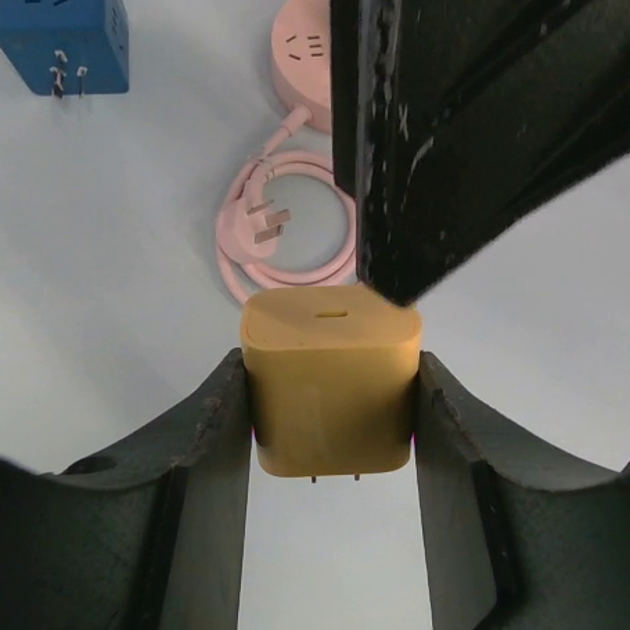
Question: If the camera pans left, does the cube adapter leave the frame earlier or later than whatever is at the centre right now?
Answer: later

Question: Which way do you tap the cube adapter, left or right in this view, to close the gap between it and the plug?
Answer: right

